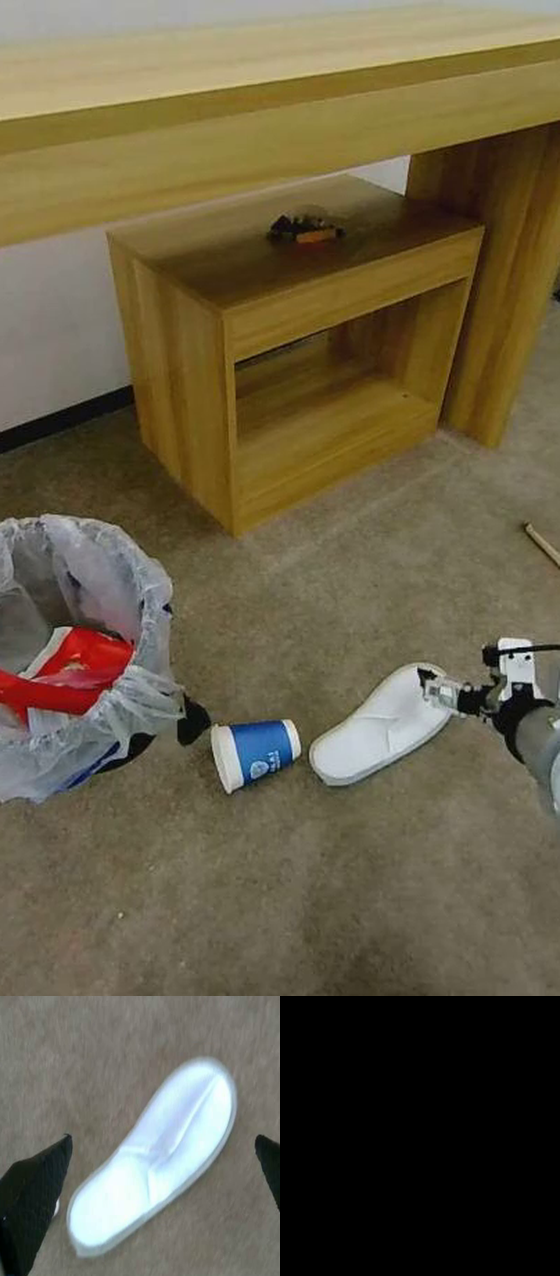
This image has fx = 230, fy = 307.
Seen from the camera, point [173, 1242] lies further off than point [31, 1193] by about 23.6 cm.
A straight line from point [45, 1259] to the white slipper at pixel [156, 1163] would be 21.9 cm long.
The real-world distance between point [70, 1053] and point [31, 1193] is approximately 40.5 cm.
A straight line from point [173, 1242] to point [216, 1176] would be 9.6 cm long.
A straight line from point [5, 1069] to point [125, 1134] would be 29.9 cm long.
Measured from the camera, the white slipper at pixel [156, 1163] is 32.5 cm away.
